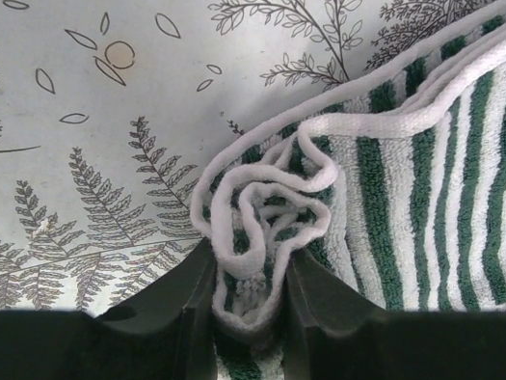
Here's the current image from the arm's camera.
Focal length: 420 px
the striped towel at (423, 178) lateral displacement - 6 cm to the right.
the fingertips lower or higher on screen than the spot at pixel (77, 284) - Higher.
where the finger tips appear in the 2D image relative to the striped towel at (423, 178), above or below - Below.
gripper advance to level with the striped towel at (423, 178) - 2 cm.
